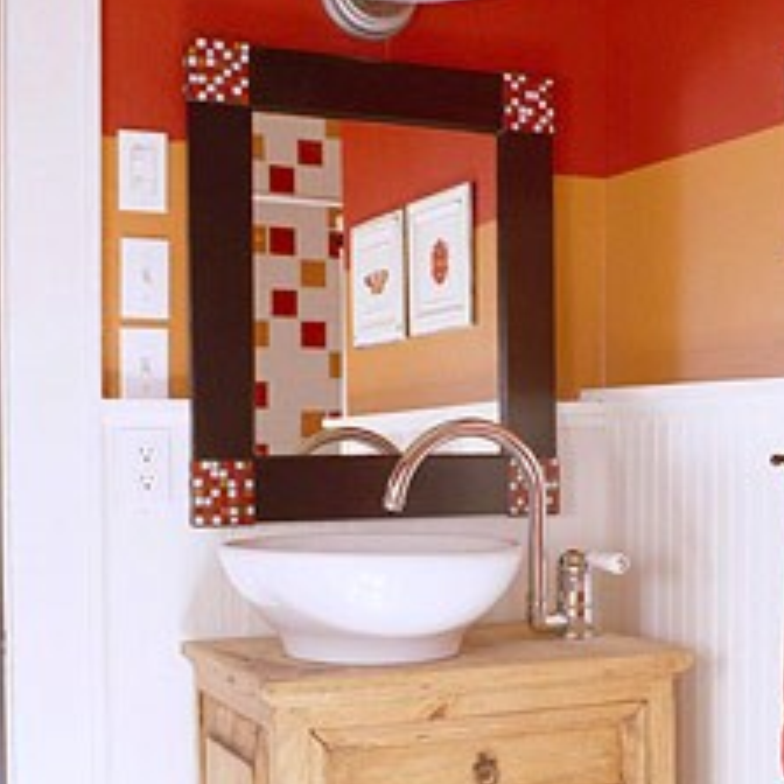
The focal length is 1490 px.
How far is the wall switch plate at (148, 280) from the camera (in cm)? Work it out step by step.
Opposite edges: (144, 238), (144, 322)
Actual span: about 12.6 cm
Apparent span = 322 - 238 = 84 px
Distance = focal length * actual span / apparent span = 1490 * 12.6 / 84 = 223.5 cm
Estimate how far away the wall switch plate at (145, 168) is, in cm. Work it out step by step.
Opposite edges: (142, 131), (142, 214)
Actual span: about 12.4 cm
Apparent span = 214 - 131 = 83 px
Distance = focal length * actual span / apparent span = 1490 * 12.4 / 83 = 222.6 cm
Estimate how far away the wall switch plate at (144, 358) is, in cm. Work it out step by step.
Opposite edges: (143, 327), (143, 400)
Actual span: about 11.0 cm
Apparent span = 400 - 327 = 73 px
Distance = focal length * actual span / apparent span = 1490 * 11.0 / 73 = 224.5 cm
